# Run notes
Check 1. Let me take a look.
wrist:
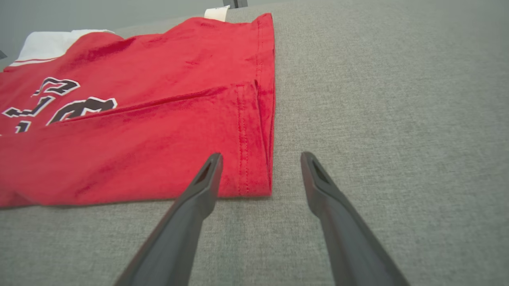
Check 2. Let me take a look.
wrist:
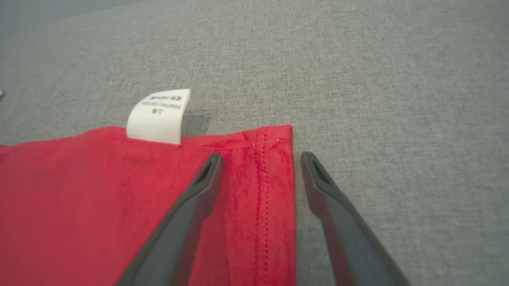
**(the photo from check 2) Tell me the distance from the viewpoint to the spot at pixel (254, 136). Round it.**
11 cm

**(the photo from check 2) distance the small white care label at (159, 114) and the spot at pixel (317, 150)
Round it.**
9 cm

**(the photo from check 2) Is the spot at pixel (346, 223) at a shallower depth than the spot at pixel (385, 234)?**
yes

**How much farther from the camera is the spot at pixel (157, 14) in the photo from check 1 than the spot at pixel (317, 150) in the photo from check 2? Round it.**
56 cm

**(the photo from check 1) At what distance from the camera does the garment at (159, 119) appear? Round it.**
17 cm

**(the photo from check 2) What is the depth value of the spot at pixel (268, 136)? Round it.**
11 cm

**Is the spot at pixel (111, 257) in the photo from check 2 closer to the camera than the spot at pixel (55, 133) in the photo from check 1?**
yes

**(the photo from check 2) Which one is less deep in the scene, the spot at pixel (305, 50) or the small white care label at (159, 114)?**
the small white care label at (159, 114)

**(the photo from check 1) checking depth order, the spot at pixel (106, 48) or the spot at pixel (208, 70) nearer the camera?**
the spot at pixel (208, 70)

